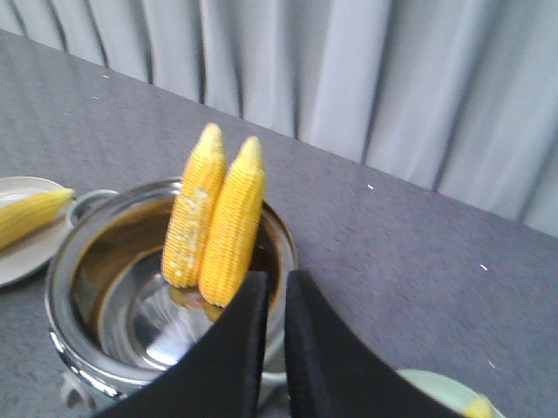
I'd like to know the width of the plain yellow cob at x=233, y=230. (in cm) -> Roughly 4.7 centimeters.
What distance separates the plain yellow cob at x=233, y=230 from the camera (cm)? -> Roughly 43.9 centimeters.
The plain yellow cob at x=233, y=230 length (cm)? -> Roughly 18.0 centimeters.
